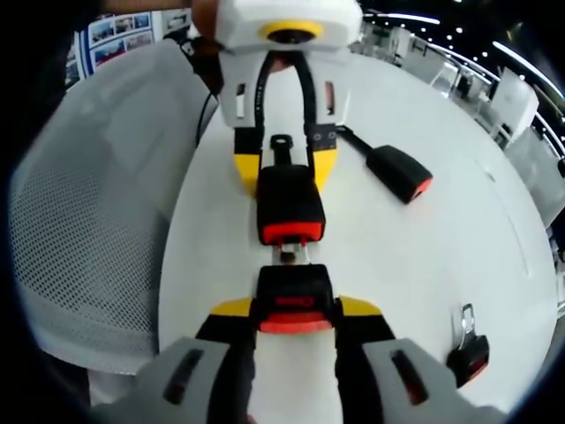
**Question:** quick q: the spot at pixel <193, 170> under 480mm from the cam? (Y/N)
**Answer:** Y

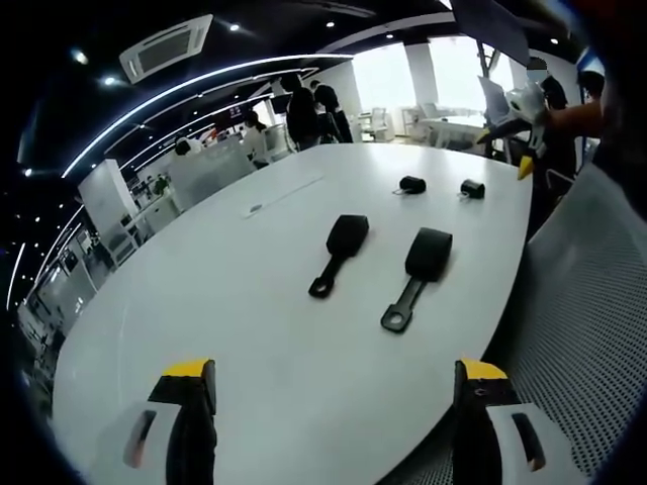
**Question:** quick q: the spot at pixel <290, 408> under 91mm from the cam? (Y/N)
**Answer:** N

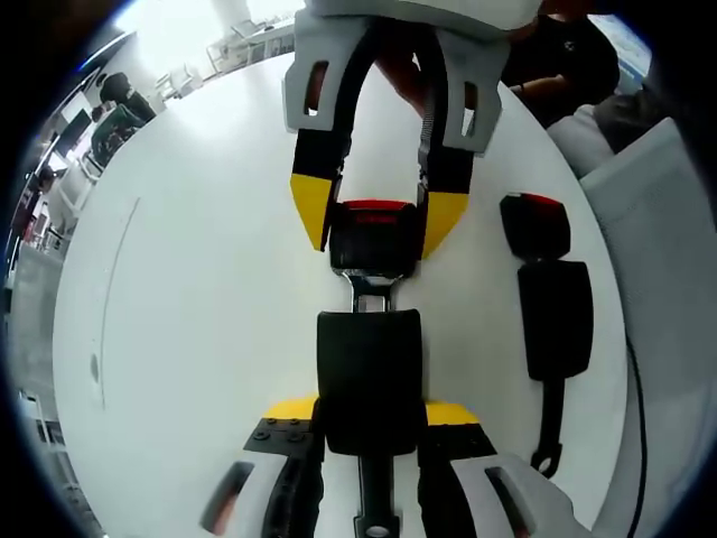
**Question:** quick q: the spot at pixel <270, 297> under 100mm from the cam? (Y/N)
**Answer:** N

